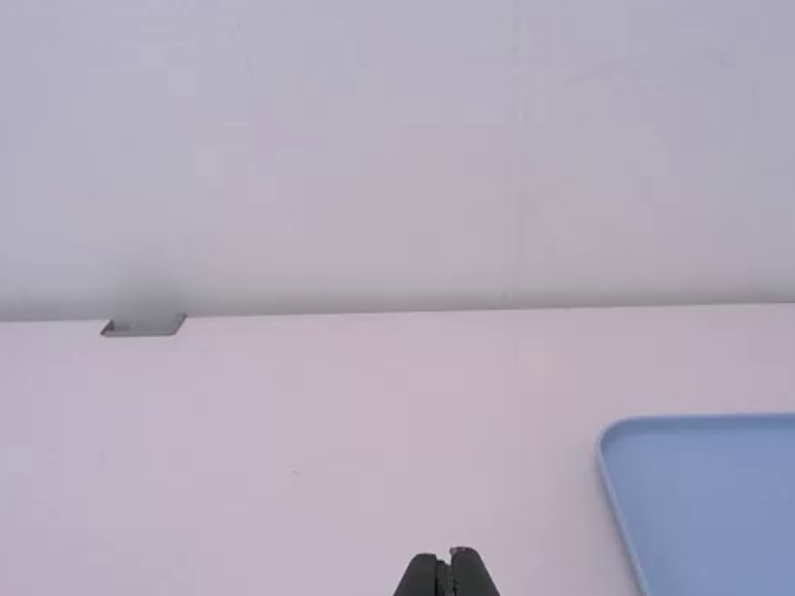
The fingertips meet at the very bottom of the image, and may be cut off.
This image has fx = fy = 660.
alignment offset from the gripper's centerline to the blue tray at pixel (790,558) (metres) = 0.179 to the right / 0.173 down
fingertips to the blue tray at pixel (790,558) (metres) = 0.311
